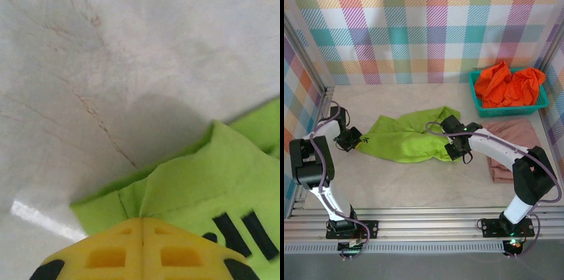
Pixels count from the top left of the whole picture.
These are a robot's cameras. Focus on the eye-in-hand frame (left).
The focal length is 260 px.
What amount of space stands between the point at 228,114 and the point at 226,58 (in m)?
0.025

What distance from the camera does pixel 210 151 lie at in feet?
0.346

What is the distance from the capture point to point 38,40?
3.33 inches

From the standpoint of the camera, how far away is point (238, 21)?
10.1 centimetres

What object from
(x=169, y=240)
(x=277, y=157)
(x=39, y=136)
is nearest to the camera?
(x=169, y=240)

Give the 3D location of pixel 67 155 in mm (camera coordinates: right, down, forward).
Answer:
(-29, 6, 102)

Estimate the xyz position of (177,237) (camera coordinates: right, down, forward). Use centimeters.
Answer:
(1.1, 2.8, 7.5)

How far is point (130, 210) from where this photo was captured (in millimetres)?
110

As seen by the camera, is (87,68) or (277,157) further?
(277,157)

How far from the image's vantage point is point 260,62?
111 millimetres

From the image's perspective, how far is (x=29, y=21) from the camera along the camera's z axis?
0.082 meters

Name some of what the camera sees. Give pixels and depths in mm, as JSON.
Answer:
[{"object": "green hem", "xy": [210, 186], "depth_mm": 102}]

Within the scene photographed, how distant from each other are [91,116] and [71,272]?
5.6 centimetres

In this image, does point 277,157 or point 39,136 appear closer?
point 39,136

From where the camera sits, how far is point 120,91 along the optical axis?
0.323 feet

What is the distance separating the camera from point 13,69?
0.086 m

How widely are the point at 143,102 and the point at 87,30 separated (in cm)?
3.4

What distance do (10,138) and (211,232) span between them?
85 mm
